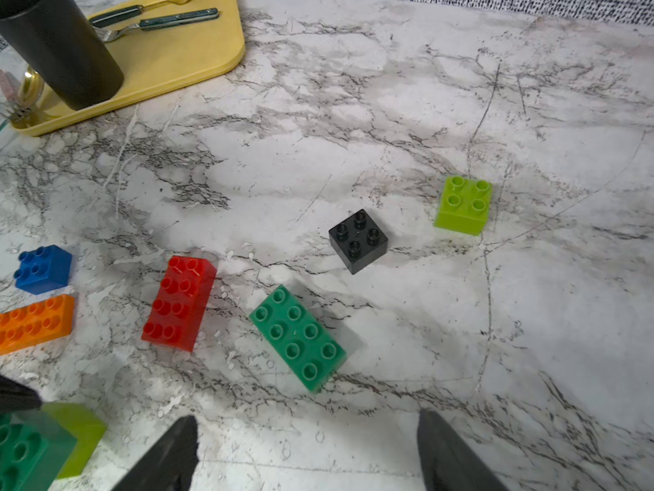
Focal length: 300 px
Input: Is the gripper currently to the right of the dark green brick @ (290, 328), so that it must move left?
Output: Yes.
Input: How far left/right must the TCP travel to sit in line with the orange brick @ (41, 322)?
Output: Just about 222mm to the left.
Input: Could you tell me how far to the left or right the lime brick @ (465, 200) is from the fingers?
Output: Just about 114mm to the right.
